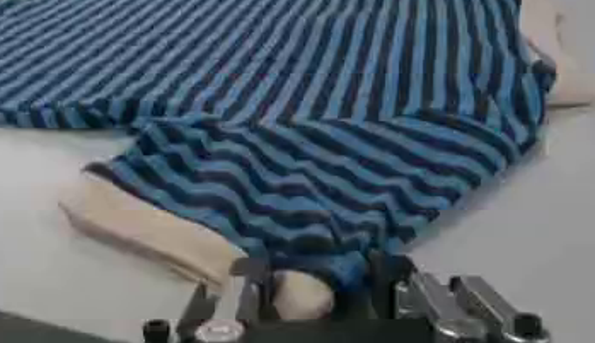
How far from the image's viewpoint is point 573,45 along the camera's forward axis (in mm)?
432

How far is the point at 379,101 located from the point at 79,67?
0.684ft

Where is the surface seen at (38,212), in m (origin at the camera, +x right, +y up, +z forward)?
(-0.121, -0.019, 0.265)

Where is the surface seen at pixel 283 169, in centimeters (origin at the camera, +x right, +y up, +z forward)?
(-0.6, 0.1, 27.7)

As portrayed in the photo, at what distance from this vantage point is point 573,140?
312 millimetres

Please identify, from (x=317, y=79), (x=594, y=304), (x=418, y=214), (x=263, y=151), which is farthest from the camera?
(x=317, y=79)

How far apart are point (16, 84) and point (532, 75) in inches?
13.17

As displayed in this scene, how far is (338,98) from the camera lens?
1.158ft

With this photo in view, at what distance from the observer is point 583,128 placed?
32.3 cm

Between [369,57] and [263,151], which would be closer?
[263,151]

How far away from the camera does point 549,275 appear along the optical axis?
8.95 inches

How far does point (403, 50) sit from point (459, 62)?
44mm

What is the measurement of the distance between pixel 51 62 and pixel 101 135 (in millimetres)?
114

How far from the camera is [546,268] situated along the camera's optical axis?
0.230 meters

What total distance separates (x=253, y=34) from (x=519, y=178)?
0.245 m

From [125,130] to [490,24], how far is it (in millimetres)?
306

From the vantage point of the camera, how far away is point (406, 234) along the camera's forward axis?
243 millimetres

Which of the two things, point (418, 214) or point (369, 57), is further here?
point (369, 57)

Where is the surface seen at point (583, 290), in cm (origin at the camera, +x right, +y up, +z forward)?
(11.3, -4.7, 22.0)

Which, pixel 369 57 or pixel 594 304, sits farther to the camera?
pixel 369 57

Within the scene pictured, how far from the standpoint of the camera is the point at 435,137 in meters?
0.295

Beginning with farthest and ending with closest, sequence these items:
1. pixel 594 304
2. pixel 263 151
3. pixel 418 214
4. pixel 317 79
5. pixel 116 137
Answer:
1. pixel 317 79
2. pixel 116 137
3. pixel 263 151
4. pixel 418 214
5. pixel 594 304

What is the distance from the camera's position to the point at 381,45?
422 millimetres
